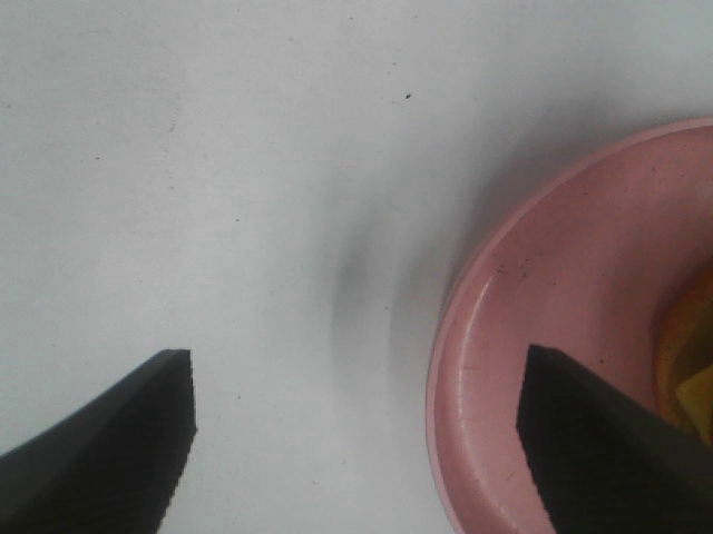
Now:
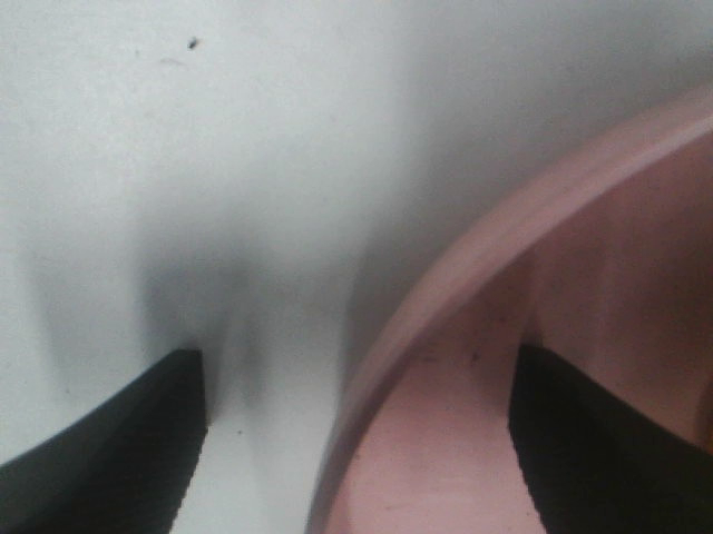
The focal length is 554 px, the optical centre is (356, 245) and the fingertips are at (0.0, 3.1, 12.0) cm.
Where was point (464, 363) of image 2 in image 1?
[518, 277]
